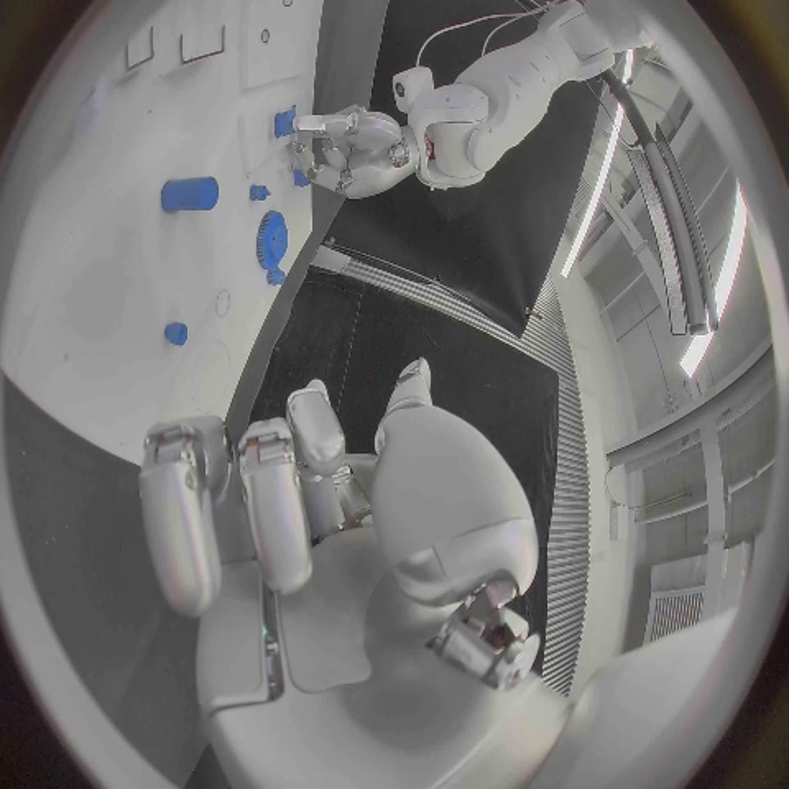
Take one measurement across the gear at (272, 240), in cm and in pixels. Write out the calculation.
Actual size ~ 8.1 cm
Edges: (272, 211), (272, 285)
Apparent size = 285 - 211 = 74 px
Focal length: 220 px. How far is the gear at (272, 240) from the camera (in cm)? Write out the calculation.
Distance = focal length * actual size / apparent size = 220 * 8.1 / 74 = 24.1 cm
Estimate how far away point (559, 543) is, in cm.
82.3
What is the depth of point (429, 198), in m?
0.842
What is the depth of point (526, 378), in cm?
102.8
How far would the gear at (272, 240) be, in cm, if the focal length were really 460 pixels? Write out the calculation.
Distance = focal length * actual size / apparent size = 460 * 8.1 / 74 = 50.4 cm
